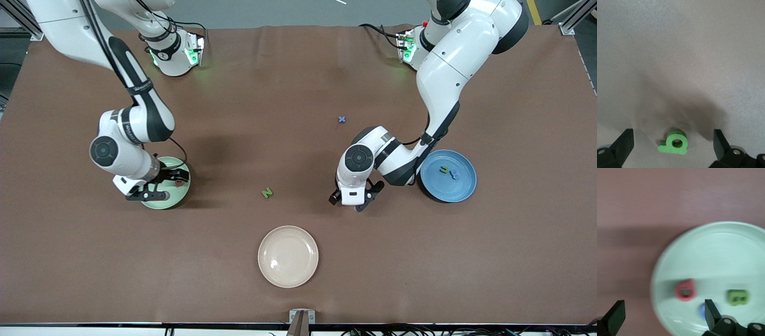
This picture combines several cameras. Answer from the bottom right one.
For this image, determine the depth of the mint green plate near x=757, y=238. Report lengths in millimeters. 184
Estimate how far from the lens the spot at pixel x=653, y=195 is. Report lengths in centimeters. 18.6
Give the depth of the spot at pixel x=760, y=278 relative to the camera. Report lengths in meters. 0.206
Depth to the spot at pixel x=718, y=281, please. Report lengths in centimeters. 20.9
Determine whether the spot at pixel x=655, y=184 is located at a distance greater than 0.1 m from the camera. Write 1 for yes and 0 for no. 1
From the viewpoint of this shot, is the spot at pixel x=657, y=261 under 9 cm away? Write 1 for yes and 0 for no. 0
